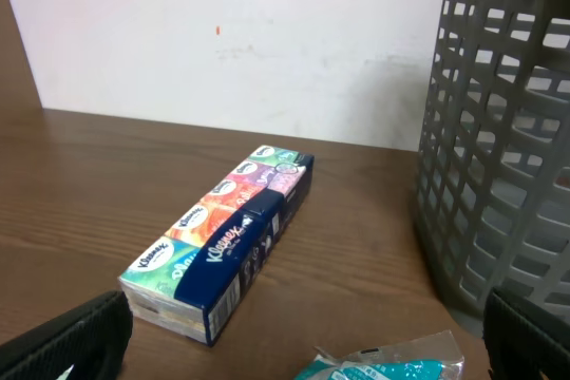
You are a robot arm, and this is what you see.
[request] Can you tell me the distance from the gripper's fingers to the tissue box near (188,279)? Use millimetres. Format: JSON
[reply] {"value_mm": 177}
